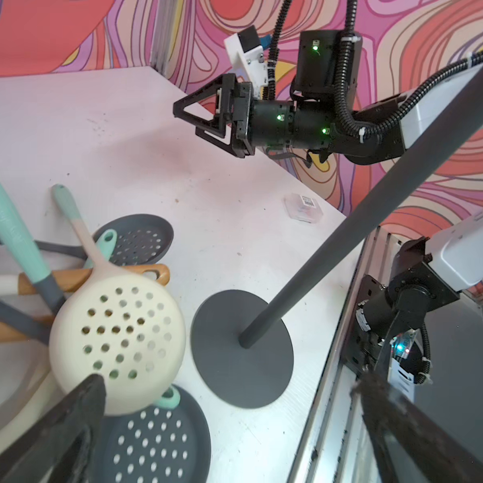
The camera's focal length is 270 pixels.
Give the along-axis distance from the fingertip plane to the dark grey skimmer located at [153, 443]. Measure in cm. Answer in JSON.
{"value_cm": 8.0}
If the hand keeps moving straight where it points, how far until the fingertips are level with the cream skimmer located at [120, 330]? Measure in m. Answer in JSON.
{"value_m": 0.092}
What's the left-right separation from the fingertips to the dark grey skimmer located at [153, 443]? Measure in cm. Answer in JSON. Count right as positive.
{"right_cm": -7.2}
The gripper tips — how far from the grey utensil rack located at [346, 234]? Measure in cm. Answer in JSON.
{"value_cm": 13.9}
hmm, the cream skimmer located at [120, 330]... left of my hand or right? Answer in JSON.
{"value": "left"}
